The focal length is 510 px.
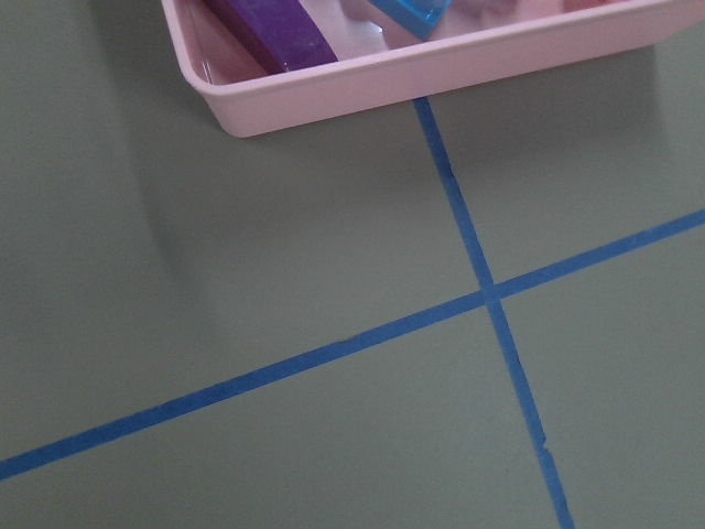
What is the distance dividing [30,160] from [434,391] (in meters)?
0.270

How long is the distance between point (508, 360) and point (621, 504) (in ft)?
0.405

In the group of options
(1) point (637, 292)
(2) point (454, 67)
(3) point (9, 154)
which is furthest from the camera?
(1) point (637, 292)

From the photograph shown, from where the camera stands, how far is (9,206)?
0.283m

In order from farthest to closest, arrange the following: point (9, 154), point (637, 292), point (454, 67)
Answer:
1. point (637, 292)
2. point (9, 154)
3. point (454, 67)

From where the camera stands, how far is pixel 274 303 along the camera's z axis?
0.996 ft

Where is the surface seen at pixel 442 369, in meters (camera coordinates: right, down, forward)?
(0.055, 0.063, 0.318)

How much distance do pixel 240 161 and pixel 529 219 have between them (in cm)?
18.6

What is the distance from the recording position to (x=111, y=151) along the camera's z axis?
0.292 m

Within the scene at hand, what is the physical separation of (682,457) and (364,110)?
31.2 centimetres

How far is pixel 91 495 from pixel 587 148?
1.210 feet

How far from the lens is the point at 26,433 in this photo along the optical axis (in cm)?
27.9

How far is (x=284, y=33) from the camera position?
27.5cm

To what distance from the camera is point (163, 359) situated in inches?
11.50

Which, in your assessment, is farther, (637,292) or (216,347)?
(637,292)

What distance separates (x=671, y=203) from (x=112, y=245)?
36.0cm

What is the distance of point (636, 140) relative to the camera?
1.137ft

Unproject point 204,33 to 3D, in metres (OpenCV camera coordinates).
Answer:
(-0.087, -0.137, 0.301)

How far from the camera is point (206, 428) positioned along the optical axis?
29.4 cm

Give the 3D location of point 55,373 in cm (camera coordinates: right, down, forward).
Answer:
(-16.5, 5.8, 28.3)

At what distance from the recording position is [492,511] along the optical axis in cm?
32.0

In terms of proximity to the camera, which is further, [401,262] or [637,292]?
[637,292]

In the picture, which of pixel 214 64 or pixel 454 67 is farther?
pixel 214 64
